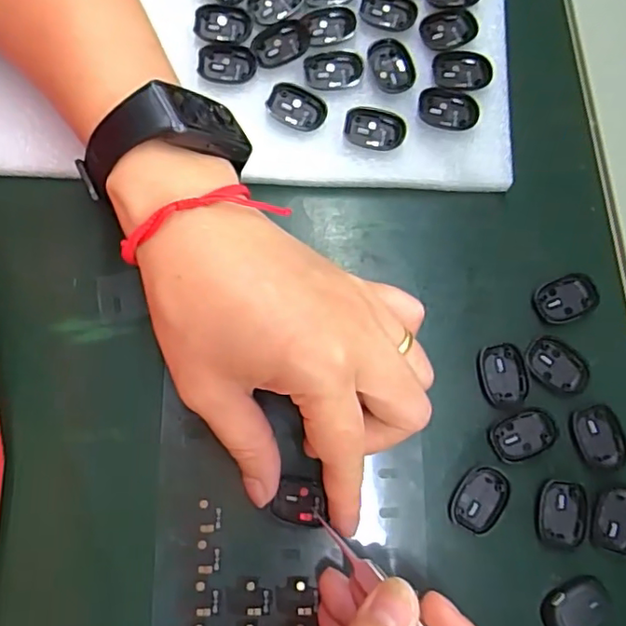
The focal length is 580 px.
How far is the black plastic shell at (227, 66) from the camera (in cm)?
27.4
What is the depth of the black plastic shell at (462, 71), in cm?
27.3
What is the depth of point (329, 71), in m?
0.27
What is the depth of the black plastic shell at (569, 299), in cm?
26.1
